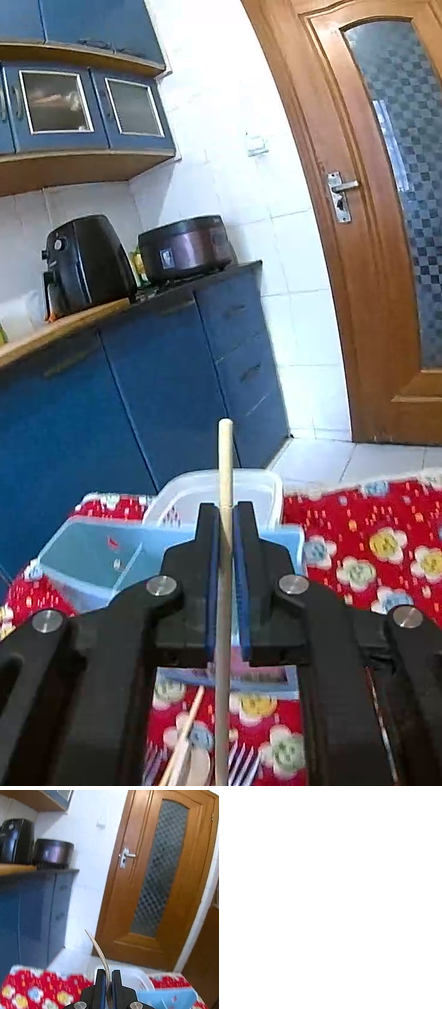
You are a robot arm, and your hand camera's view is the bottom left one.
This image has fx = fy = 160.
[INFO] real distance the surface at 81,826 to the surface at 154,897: 90 cm.
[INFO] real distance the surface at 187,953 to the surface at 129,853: 109 cm.
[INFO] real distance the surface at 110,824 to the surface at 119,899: 67 cm.
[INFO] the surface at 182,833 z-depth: 125 cm.
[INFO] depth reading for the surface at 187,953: 139 cm.
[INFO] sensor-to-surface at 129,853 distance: 130 cm.
